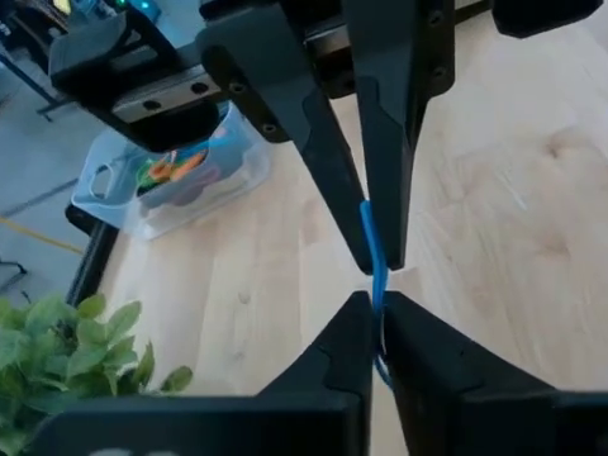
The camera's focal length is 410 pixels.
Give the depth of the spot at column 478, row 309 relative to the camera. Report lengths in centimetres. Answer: 24.3 centimetres
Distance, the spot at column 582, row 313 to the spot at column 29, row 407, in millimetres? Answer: 285 millimetres
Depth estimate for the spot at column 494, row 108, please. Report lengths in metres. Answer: 0.330 metres
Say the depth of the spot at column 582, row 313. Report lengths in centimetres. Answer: 21.2 centimetres
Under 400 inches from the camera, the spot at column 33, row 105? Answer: yes
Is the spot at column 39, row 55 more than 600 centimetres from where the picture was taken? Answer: no
